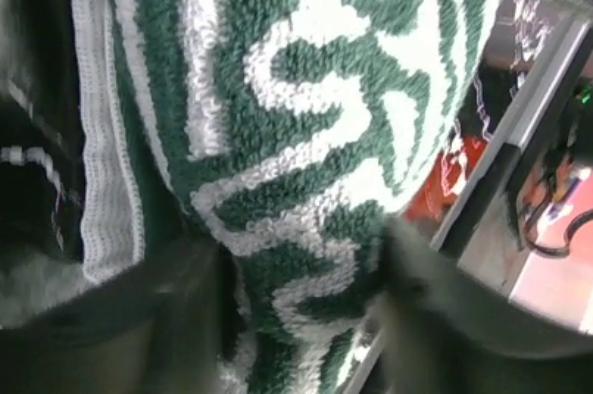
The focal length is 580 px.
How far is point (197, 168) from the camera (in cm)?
10.5
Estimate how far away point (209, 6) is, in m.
0.095
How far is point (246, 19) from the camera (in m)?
0.097
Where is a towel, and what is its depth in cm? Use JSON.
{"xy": [280, 61], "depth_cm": 9.9}
